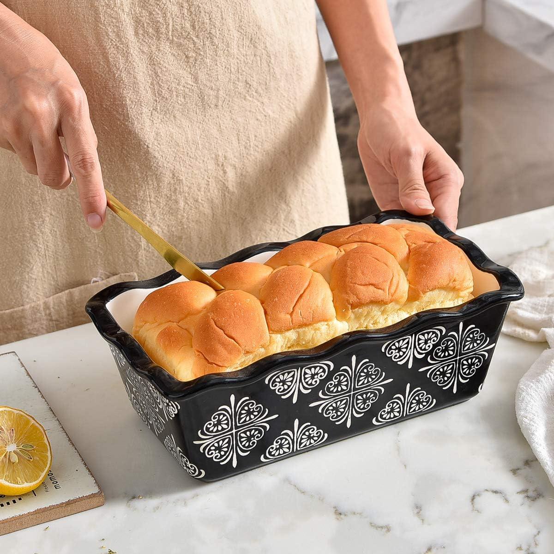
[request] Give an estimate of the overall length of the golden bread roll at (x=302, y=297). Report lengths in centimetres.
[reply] 22.3 cm.
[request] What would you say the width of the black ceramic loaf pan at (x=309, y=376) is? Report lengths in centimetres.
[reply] 13.0 cm.
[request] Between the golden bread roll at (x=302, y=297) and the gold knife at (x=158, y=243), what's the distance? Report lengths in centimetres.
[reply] 10.8 cm.
